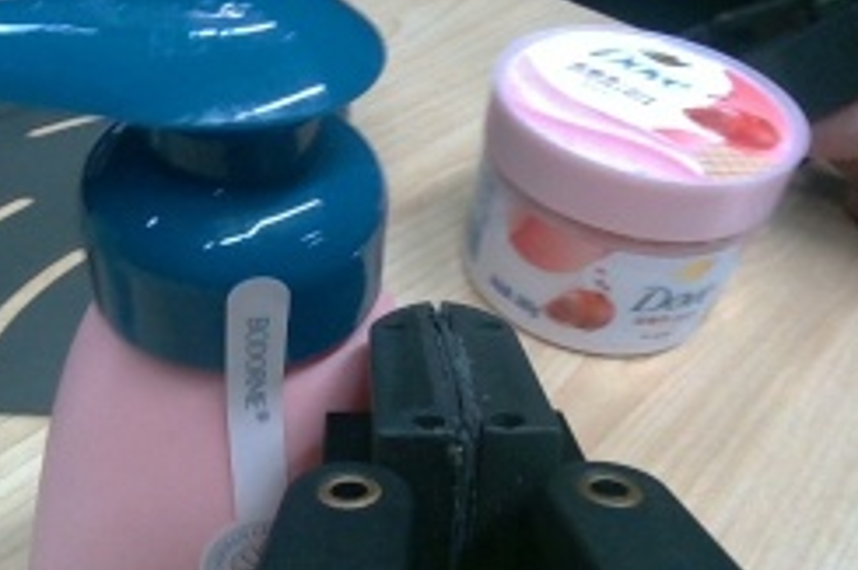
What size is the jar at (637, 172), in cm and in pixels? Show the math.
True span: about 11.1 cm
Endpoints: (602, 351), (665, 36)
Apparent span = sqrt((665 - 602)^2 + (351 - 36)^2) = 321 px
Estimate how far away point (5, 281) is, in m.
0.257
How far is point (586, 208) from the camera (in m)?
0.215
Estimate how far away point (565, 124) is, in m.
0.217
